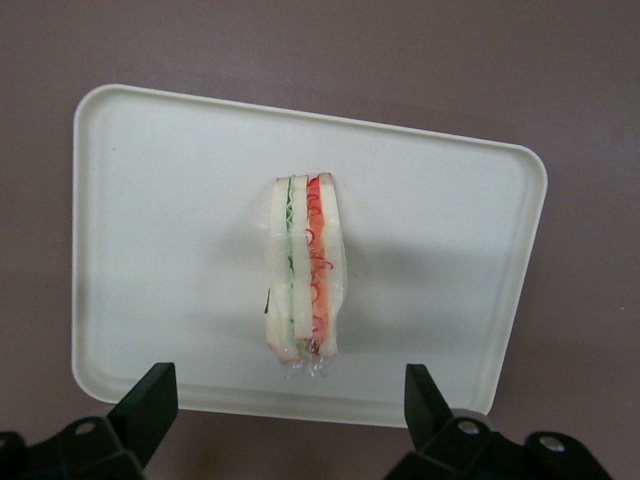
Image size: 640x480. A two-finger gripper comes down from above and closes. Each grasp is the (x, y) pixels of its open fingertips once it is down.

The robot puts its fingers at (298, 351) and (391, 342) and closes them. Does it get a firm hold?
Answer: No

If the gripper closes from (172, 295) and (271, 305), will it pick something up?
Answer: No

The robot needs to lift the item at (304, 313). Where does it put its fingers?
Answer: [[244, 313], [366, 312]]

